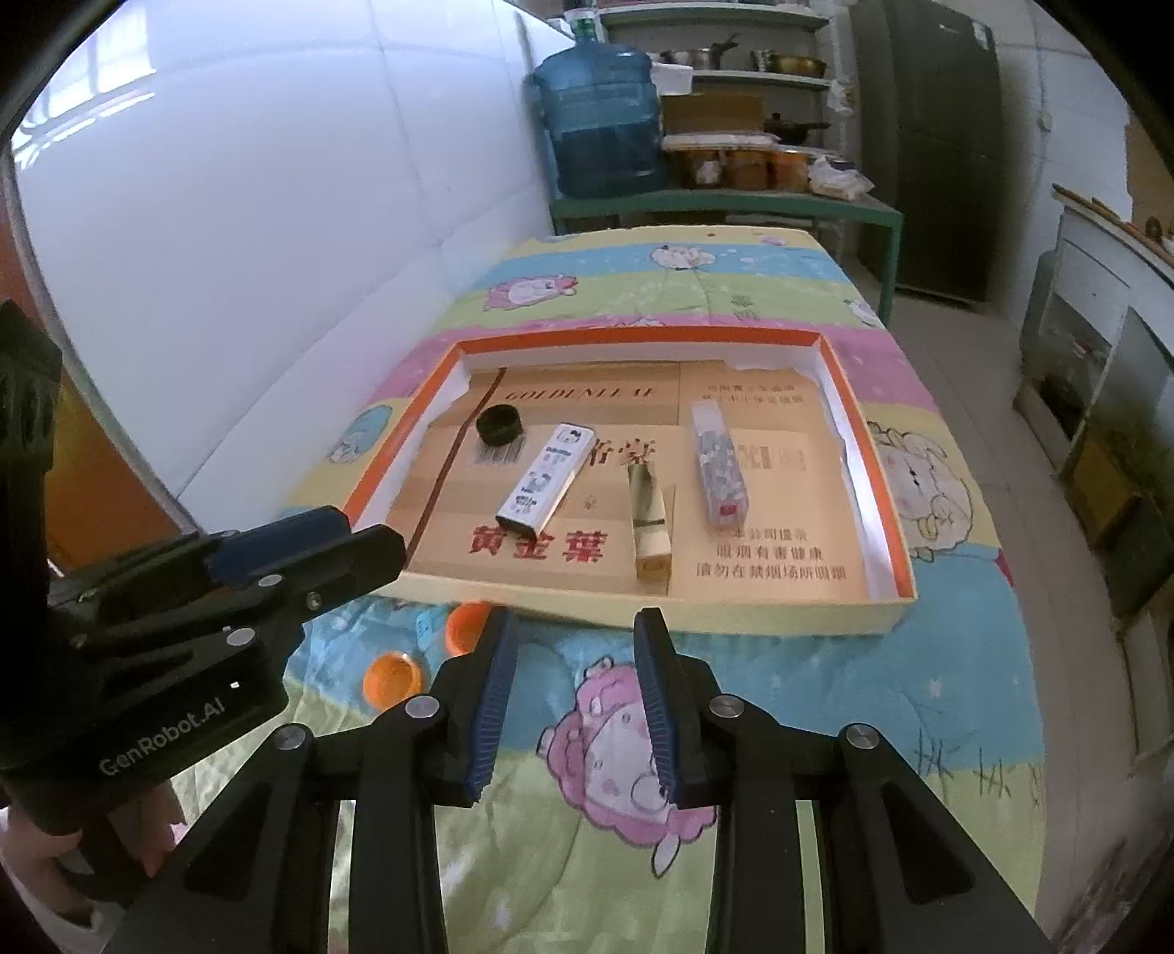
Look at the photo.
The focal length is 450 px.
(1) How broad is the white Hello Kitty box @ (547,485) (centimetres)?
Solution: That'd be about 2.8 centimetres.
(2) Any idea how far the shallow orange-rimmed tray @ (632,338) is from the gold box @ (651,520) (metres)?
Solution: Close to 0.177 metres.
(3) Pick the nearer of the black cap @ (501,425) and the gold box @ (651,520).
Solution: Going with the gold box.
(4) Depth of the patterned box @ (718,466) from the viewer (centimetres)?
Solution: The depth is 23.1 centimetres.
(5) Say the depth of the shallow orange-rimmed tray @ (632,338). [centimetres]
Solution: The camera is 33.3 centimetres from the shallow orange-rimmed tray @ (632,338).
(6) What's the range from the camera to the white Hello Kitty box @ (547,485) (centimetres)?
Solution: About 25.2 centimetres.
